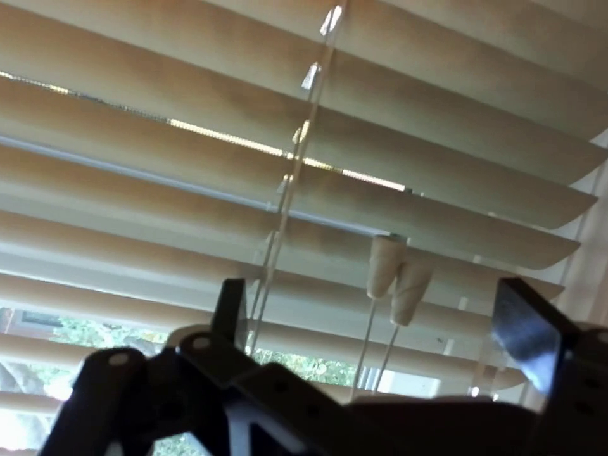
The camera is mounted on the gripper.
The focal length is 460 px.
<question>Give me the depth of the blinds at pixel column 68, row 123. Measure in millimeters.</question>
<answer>147mm.</answer>
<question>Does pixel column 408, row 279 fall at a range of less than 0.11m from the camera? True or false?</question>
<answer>False.</answer>
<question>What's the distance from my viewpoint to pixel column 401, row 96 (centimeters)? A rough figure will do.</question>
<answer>17cm.</answer>
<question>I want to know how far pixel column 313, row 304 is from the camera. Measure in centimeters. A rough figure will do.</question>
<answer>18cm.</answer>
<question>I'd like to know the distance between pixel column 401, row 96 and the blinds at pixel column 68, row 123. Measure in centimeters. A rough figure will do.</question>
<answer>11cm.</answer>
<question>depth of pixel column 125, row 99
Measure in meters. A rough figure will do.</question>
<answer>0.15m.</answer>
